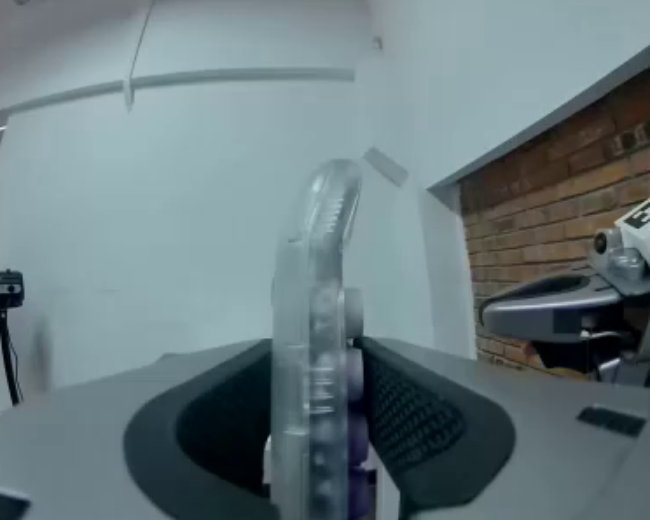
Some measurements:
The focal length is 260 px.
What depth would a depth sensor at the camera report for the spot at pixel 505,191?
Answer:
88 cm
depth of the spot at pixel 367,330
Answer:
127 cm
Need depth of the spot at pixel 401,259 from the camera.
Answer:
131 cm
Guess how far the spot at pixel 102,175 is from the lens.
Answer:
109 cm
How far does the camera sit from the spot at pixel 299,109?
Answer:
126 cm
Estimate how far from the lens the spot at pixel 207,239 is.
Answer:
117 cm
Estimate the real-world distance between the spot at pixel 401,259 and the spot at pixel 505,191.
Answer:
59 cm
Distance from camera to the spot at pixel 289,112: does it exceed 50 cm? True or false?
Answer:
true
